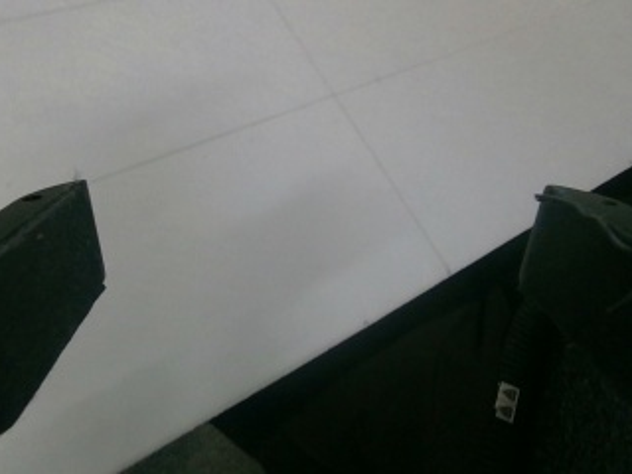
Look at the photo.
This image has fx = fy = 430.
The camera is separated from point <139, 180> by 7.0 inches.
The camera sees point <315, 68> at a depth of 8.9 inches.
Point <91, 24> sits 7.8 inches from the camera.
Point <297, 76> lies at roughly 8.7 inches from the camera.
